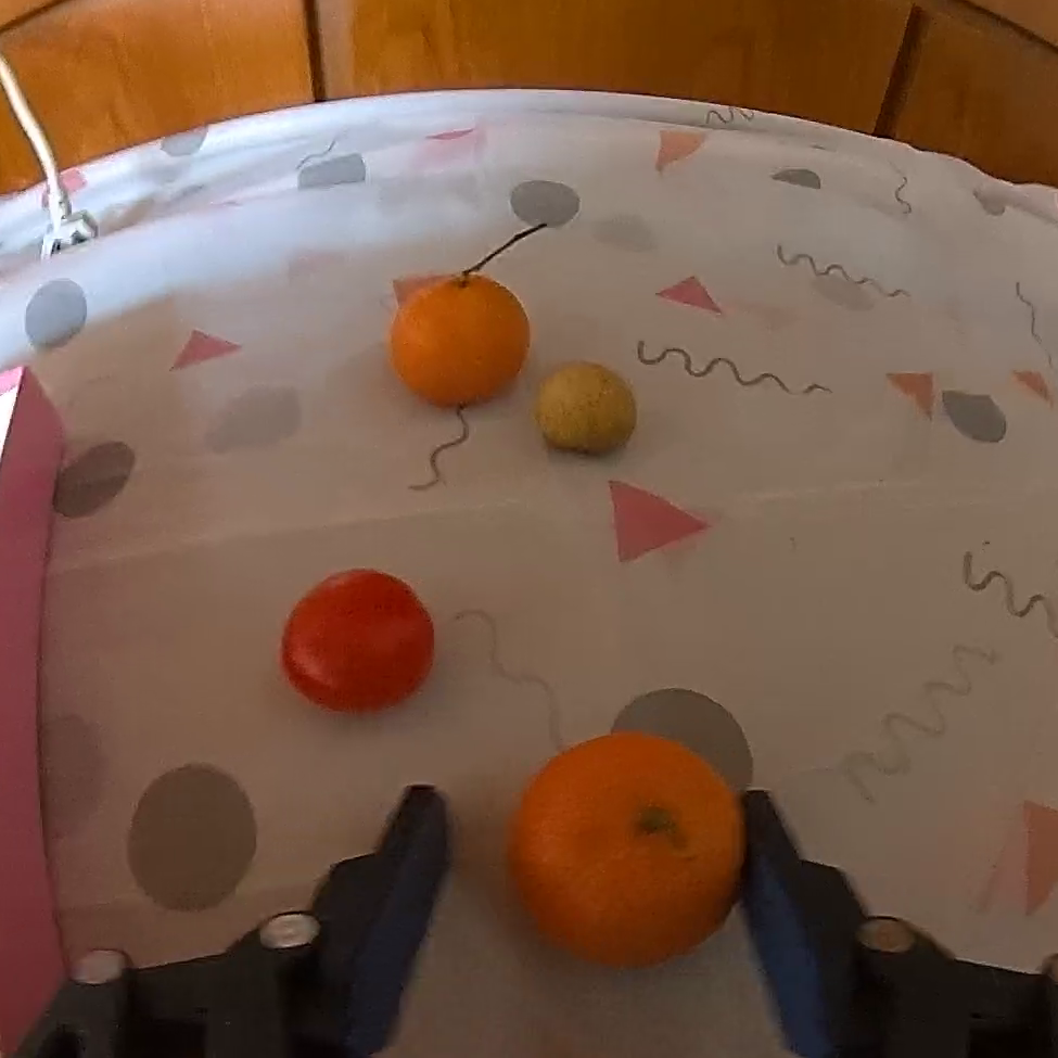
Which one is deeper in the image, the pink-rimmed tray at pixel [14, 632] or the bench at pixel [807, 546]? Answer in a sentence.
Out of the bench at pixel [807, 546] and the pink-rimmed tray at pixel [14, 632], the one further from the camera is the bench.

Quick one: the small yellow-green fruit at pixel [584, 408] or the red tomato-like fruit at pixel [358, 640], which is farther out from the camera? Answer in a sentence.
Measured from the camera, the farther of the red tomato-like fruit at pixel [358, 640] and the small yellow-green fruit at pixel [584, 408] is the small yellow-green fruit.

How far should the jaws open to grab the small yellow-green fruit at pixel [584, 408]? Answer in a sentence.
The small yellow-green fruit at pixel [584, 408] has a width of 29 mm.

